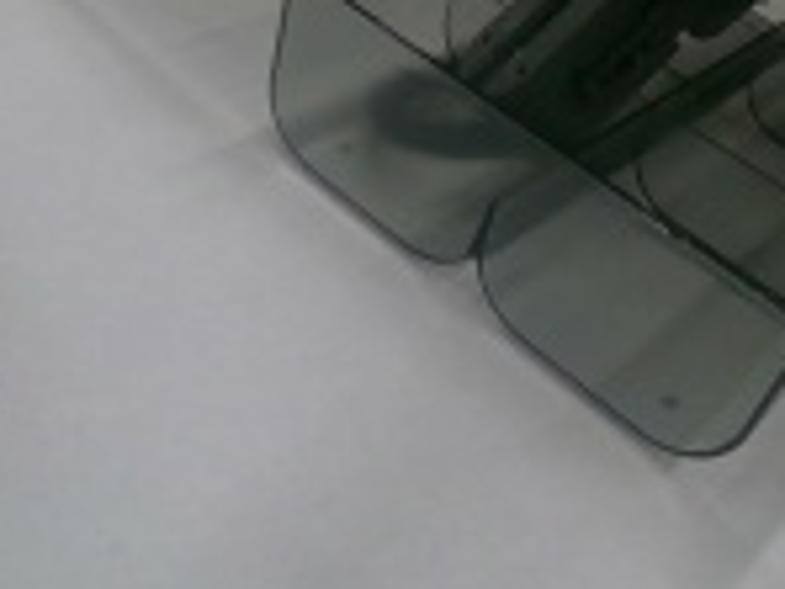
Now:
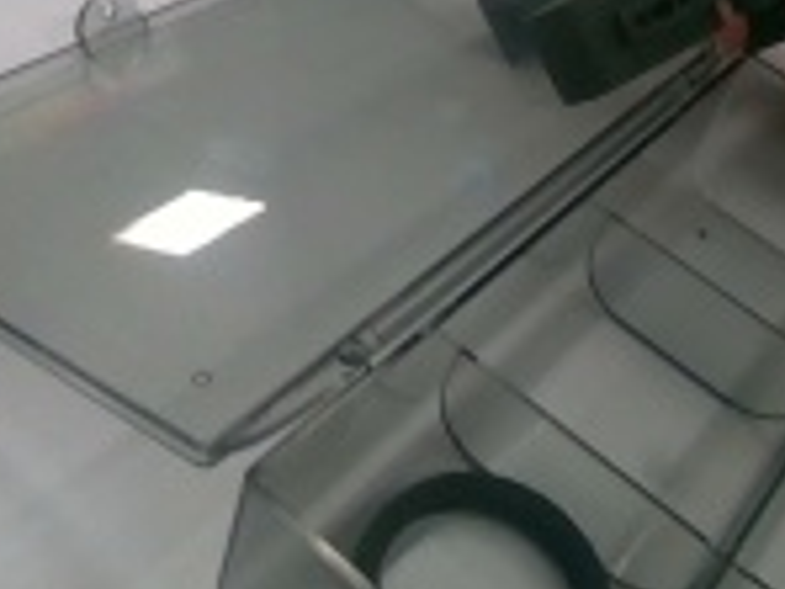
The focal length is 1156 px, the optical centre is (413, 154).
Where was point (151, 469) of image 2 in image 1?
[225, 50]
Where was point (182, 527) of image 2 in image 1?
[248, 83]
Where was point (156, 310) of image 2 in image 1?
out of view
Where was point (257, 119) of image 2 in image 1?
out of view
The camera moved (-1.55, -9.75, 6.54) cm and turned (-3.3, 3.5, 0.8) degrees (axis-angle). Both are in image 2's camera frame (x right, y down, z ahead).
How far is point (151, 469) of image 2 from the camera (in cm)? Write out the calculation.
In image 1: (225, 50)
Lens distortion: small
With the camera's turn undone = (225, 50) rotated by (3.3, -3.5, -0.8) degrees = (148, -16)
Disparity in y = -16 - 469 = -485 px
Pixels from centre = -16 - 154 = -170 px
Depth = (focal length × move down - pixels from centre × move ahead) / disparity = (1156 × (-9.75) - (-170) × 6.54) / (-485) = (-11271 - (-1111.8)) / (-485) = -10159.2 / (-485) = 20.9 cm
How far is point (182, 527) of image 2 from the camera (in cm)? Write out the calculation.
In image 1: (248, 83)
Lens distortion: small
With the camera's turn undone = (248, 83) rotated by (3.3, -3.5, -0.8) degrees = (173, 18)
Disparity in y = 18 - 527 = -509 px
Pixels from centre = 18 - 154 = -136 px
Depth = (focal length × move down - pixels from centre × move ahead) / disparity = (1156 × (-9.75) - (-136) × 6.54) / (-509) = (-11271 - (-889.44)) / (-509) = -10381.56 / (-509) = 20.4 cm
